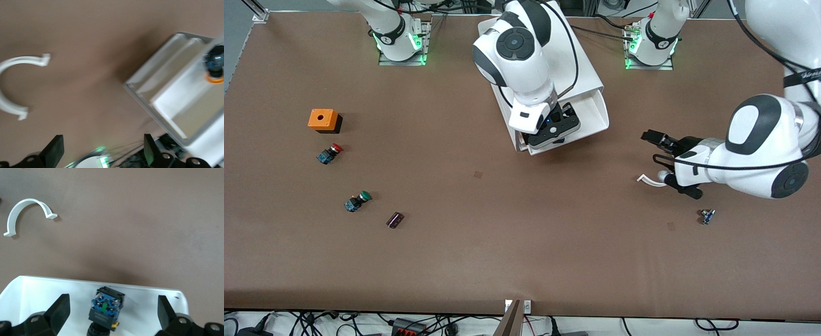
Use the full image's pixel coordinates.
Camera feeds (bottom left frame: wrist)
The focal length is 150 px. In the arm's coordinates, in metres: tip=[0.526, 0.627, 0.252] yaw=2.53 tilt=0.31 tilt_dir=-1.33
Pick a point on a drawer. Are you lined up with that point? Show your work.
Drawer: pixel (42, 295)
Where the gripper would land: (124, 289)
Offset right in the picture ≈ -0.138 m
Offset up in the picture ≈ -0.016 m
Picture right, in the arm's axes = (cos(yaw), sin(yaw)) = (cos(2.53), sin(2.53)) = (-0.819, 0.574)
Picture up, in the arm's axes = (-sin(yaw), cos(yaw)) = (-0.574, -0.819)
Move = offset right · picture right + offset up · picture up = -0.138 · (-0.819, 0.574) + (-0.016) · (-0.574, -0.819) = (0.122, -0.066) m
Target = tip + move = (0.526, 0.627) + (0.122, -0.066) = (0.648, 0.561) m
Distance to move = √(0.122² + (-0.066)²) = 0.139 m
Lined up (within 0.02 m)? 0.139 ≥ 0.02, so no
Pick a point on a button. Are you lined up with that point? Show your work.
Button: pixel (112, 301)
Where the gripper would land: (124, 289)
Offset right in the picture ≈ -0.010 m
Offset up in the picture ≈ -0.012 m
Picture right, in the arm's axes = (cos(yaw), sin(yaw)) = (cos(2.53), sin(2.53)) = (-0.819, 0.574)
Picture up, in the arm's axes = (-sin(yaw), cos(yaw)) = (-0.574, -0.819)
Move = offset right · picture right + offset up · picture up = -0.010 · (-0.819, 0.574) + (-0.012) · (-0.574, -0.819) = (0.015, 0.004) m
Target = tip + move = (0.526, 0.627) + (0.015, 0.004) = (0.541, 0.631) m
Distance to move = √(0.015² + 0.004²) = 0.016 m
Lined up (within 0.02 m)? 0.016 < 0.02, so yes
